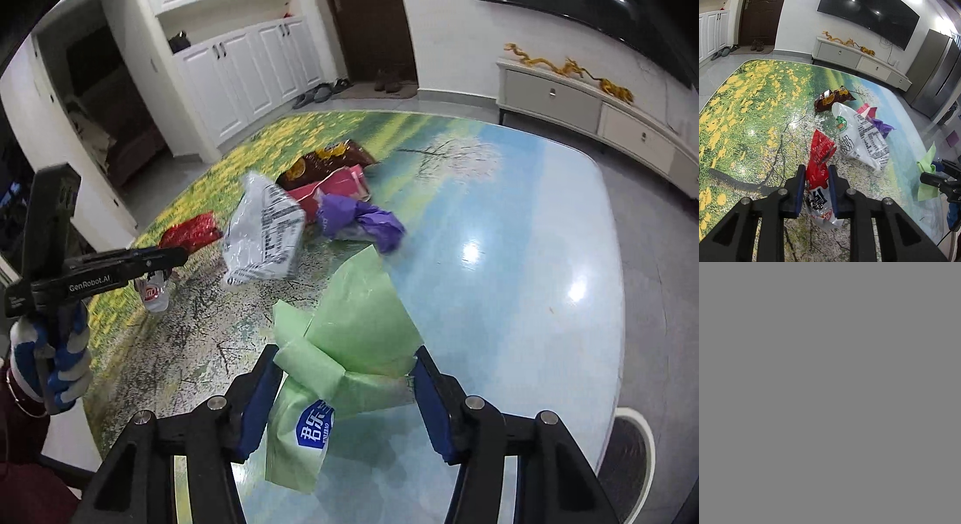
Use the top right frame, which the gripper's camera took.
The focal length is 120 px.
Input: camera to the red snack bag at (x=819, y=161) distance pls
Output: 4.3 in
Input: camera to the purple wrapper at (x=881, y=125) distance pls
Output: 8.6 in
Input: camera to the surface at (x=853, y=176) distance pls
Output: 6.8 in
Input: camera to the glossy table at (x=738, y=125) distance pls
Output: 6.2 in
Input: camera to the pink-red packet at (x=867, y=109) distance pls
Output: 8.8 in
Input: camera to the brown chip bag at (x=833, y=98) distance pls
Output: 9.3 in
